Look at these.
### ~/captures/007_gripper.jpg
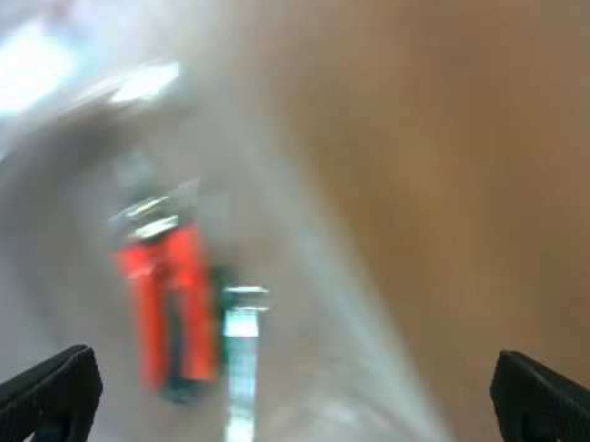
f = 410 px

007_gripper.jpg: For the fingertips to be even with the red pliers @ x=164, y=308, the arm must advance 6 inches.
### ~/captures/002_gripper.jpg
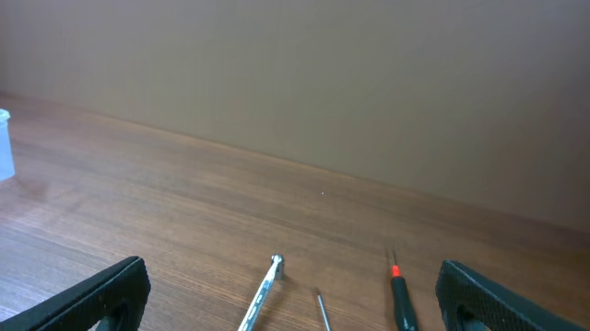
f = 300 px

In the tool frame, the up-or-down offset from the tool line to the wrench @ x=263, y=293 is 7 inches down.
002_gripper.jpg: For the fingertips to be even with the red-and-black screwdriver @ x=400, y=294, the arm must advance 7 inches.
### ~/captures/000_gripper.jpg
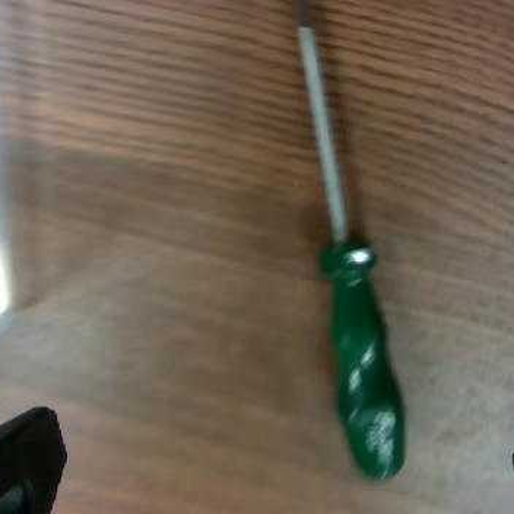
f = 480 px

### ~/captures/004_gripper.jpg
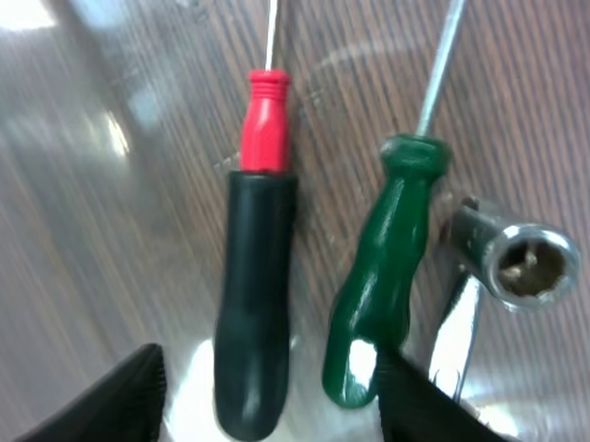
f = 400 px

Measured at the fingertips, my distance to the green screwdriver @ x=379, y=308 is 1 inch.
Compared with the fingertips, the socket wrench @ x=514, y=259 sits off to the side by 2 inches to the right.
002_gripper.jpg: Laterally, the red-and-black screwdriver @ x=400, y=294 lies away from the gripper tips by 5 inches to the right.
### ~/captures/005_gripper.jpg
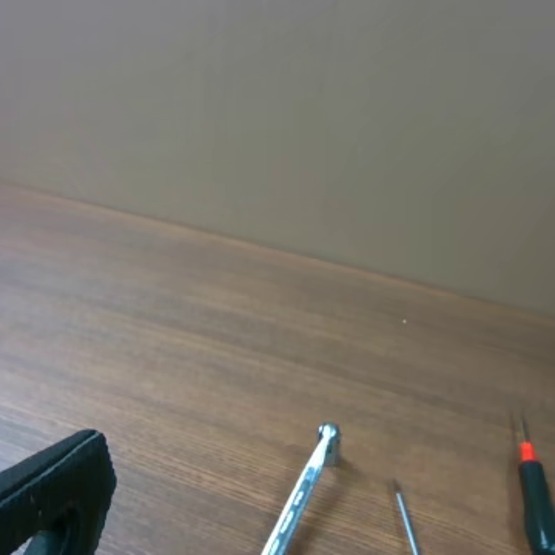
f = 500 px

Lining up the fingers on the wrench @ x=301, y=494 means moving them 1 inch to the left and 7 inches down.
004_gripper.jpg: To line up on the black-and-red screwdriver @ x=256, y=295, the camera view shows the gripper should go up.
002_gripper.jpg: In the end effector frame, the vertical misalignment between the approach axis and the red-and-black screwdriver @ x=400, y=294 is 8 inches down.
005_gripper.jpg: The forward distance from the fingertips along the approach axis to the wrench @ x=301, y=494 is 6 inches.
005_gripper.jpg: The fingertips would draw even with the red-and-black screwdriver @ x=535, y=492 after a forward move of 7 inches.
